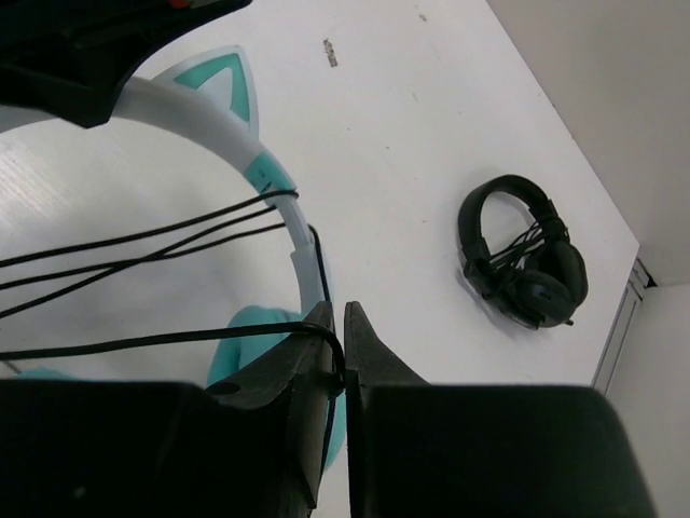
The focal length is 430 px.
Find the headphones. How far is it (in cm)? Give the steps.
Location: (533, 281)
Endpoints: (480, 186), (555, 325)
Span in pixels = √((555 - 480)² + (325 - 186)²) = 158 px
True span ≈ 18.1 cm
Distance from the camera = focal length · true span / span in pixels = 430 · 18.1 / 158 = 49.3 cm
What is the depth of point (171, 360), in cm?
31.6
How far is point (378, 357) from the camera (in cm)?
9.3
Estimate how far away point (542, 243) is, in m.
0.532
